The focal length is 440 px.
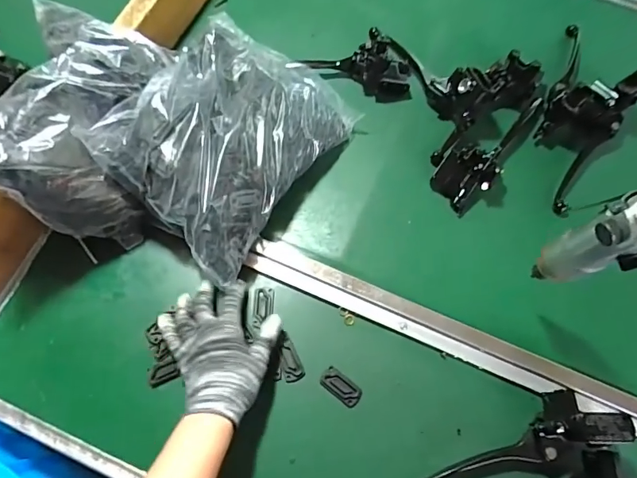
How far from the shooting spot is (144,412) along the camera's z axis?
0.539 m

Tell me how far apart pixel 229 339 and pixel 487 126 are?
46.5 centimetres

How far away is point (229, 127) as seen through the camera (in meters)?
0.518

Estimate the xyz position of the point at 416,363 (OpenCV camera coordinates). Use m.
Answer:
(0.114, 0.145, 0.517)

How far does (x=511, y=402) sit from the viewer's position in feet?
1.652

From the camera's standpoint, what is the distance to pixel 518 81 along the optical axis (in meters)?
0.629

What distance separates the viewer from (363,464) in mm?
482

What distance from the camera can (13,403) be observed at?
0.501 meters

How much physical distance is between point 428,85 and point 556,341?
0.375m

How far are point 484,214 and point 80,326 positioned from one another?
0.519 metres

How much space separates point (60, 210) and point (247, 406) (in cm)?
29.1

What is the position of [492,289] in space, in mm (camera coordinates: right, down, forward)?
(215, 62, 547)

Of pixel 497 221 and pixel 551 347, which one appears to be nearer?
pixel 551 347

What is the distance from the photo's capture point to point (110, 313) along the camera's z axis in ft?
1.758

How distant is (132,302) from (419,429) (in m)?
0.372

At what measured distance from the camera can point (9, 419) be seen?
0.486m

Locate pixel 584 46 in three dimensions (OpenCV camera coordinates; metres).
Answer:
(0.442, -0.321, 0.737)

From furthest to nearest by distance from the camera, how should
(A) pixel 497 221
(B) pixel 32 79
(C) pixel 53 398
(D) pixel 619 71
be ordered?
(D) pixel 619 71, (A) pixel 497 221, (C) pixel 53 398, (B) pixel 32 79

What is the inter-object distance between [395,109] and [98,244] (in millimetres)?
440

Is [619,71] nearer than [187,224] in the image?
No

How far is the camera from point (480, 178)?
1.877ft

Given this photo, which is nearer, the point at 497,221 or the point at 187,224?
the point at 187,224

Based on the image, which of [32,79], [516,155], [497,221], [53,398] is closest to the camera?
[32,79]
